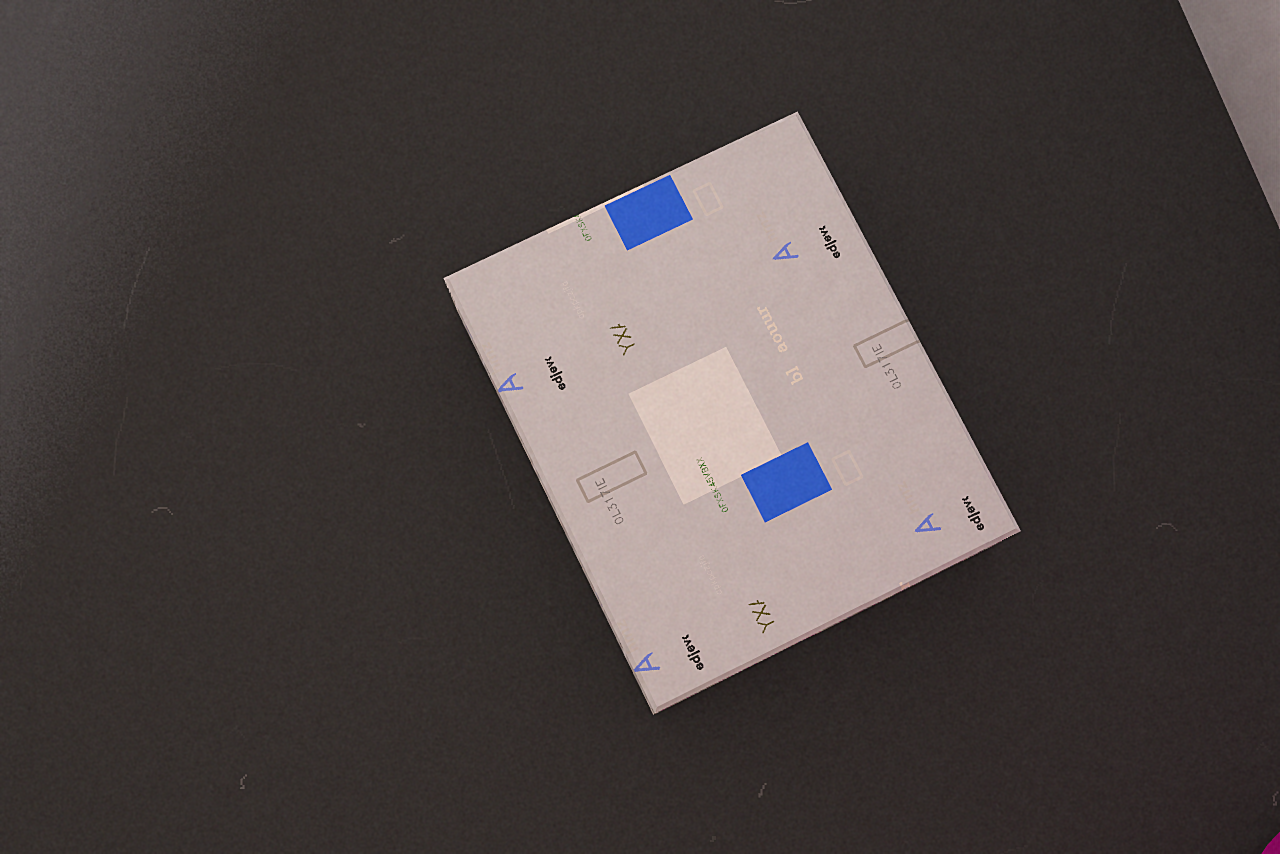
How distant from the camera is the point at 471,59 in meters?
0.344

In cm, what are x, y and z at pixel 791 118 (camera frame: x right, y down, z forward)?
(2.8, -5.6, 31.3)

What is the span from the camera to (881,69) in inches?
13.54

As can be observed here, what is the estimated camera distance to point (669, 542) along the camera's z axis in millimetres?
299

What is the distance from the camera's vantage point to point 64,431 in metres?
0.331

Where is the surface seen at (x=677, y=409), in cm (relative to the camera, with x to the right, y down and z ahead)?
(0.7, -0.3, 30.3)

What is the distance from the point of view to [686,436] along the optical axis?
0.303m

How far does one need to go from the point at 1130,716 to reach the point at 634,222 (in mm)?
131

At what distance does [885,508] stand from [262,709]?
12.2 centimetres

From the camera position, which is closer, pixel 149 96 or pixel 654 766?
pixel 654 766

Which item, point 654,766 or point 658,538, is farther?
point 654,766

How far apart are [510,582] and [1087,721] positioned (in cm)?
11.1

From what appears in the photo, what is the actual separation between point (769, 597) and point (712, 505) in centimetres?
1.9

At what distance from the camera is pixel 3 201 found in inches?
13.34

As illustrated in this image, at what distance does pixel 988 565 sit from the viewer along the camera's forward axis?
12.86 inches

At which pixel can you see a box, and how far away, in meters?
(728,411), 0.303 meters

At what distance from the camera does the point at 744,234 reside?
30.9cm

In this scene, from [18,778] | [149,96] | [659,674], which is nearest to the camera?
[659,674]
